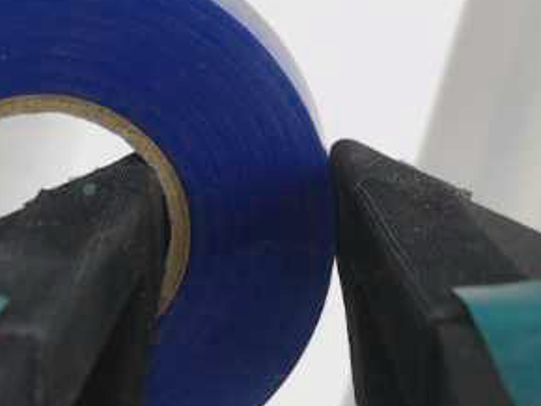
Comparing how far the tape @ (x=25, y=79) and the spot at pixel (x=528, y=166) are from the camera, the nearer is the tape @ (x=25, y=79).
Between the spot at pixel (x=250, y=354) and the spot at pixel (x=506, y=161), the one that comes first in depth is the spot at pixel (x=250, y=354).
The spot at pixel (x=528, y=166) and the tape @ (x=25, y=79) sit about 11 centimetres from each other.
The z-distance from the camera to the spot at pixel (x=521, y=108) is 22 centimetres.
